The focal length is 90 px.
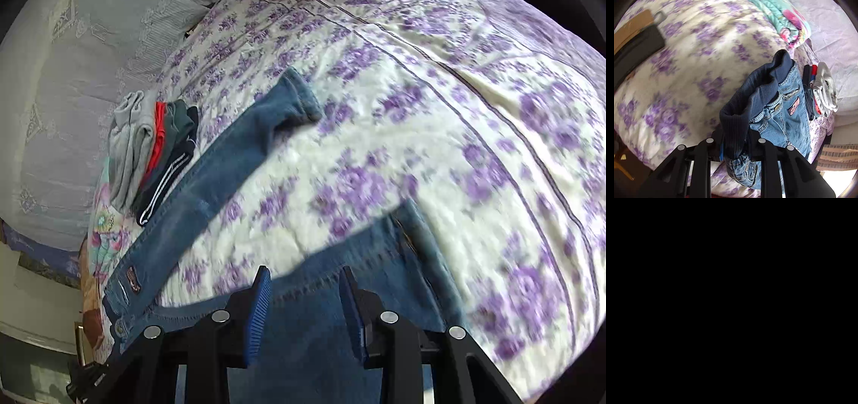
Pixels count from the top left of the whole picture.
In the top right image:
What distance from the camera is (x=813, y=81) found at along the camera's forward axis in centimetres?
30.3

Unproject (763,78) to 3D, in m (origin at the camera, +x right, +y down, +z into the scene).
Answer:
(0.043, -0.032, 0.134)

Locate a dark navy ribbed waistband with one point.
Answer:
(751, 97)

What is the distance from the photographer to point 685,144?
11.4cm

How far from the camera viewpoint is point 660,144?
0.093 metres

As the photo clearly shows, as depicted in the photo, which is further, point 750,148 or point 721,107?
point 721,107

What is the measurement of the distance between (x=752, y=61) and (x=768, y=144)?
17.4cm

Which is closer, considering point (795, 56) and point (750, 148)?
point (750, 148)

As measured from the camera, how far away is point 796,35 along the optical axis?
24.3cm

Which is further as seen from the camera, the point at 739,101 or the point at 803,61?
the point at 803,61

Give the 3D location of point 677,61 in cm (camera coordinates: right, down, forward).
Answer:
(-9.0, -6.0, 11.5)

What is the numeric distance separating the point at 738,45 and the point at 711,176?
11.08 inches

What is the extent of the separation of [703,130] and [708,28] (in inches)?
7.58

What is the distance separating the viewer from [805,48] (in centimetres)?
44.7

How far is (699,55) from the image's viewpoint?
0.438 feet

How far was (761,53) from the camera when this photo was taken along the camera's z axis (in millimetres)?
210

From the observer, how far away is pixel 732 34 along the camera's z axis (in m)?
0.172
